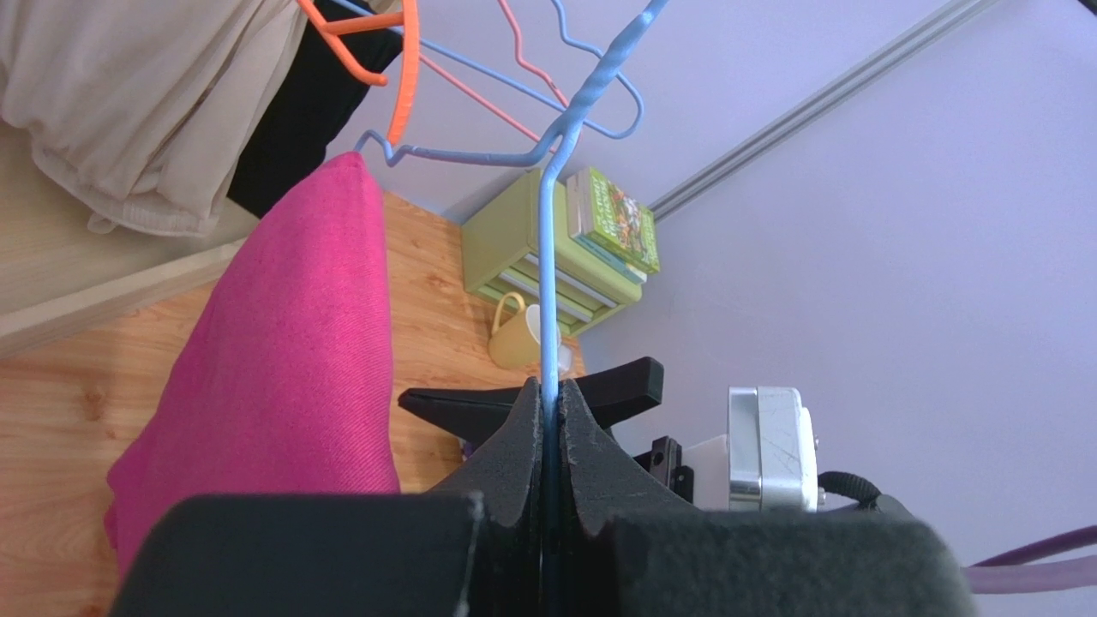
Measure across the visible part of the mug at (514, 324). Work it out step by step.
True span ≈ 12.4 cm
Endpoints: (514, 292), (514, 368)
Span in pixels = 368 − 292 = 76 px
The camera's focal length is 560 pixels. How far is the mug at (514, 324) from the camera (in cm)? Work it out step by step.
Distance from the camera = focal length × true span / span in pixels = 560 × 12.4 / 76 = 91.4 cm
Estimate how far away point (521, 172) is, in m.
0.969
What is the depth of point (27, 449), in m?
0.437
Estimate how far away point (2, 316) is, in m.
0.422
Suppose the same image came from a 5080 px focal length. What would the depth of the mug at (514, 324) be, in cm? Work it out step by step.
Distance from the camera = focal length × true span / span in pixels = 5080 × 12.4 / 76 = 828.8 cm
